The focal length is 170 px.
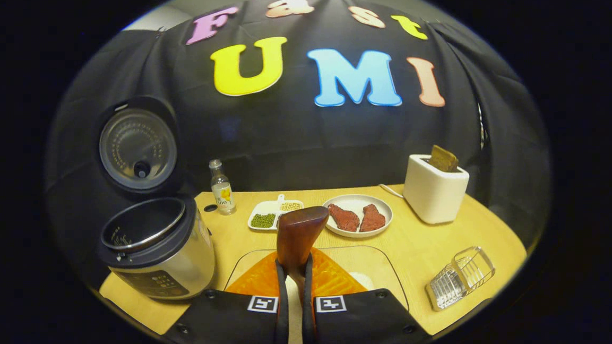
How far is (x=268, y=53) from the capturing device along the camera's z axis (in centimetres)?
54.2

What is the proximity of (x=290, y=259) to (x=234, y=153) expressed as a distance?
2.251 feet

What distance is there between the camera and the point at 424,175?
401 mm

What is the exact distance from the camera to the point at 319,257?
0.369ft

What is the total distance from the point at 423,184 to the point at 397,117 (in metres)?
0.407

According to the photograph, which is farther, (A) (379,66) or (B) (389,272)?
(A) (379,66)

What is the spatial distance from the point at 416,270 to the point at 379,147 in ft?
1.910

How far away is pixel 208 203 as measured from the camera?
0.627 metres

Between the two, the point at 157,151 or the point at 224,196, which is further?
the point at 224,196

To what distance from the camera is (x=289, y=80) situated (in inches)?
23.83

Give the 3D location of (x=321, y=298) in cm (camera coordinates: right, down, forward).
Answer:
(0.9, 7.1, 6.3)

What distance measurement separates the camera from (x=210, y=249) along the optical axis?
269 mm

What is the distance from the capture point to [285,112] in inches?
25.57

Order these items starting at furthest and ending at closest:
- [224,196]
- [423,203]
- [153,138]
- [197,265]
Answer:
[224,196] > [423,203] > [153,138] > [197,265]

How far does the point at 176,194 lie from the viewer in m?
0.319

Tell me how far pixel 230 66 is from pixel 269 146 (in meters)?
0.458

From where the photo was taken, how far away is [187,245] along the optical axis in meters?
0.184

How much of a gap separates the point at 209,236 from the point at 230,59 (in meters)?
0.776

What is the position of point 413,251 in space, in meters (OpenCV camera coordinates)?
(0.257, 0.206, 0.297)

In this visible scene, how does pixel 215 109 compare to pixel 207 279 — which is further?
pixel 215 109

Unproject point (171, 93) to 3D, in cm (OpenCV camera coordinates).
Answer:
(-65.2, -45.9, 55.4)

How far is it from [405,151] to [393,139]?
0.093 m

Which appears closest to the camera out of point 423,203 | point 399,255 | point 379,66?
point 399,255
